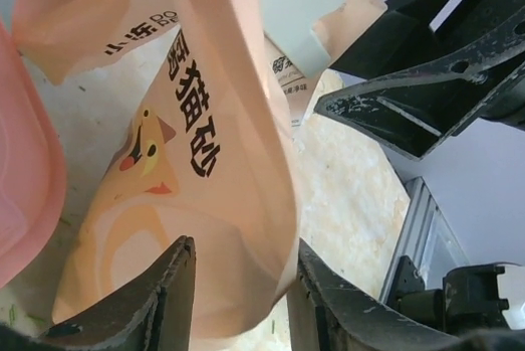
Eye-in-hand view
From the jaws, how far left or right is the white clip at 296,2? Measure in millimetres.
right: 28

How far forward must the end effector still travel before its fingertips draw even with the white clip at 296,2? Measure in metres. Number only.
0.127

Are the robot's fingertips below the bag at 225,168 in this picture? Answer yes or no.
Yes.

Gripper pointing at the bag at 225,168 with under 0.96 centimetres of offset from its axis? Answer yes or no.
No.

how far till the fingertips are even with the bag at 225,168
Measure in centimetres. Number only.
1.8

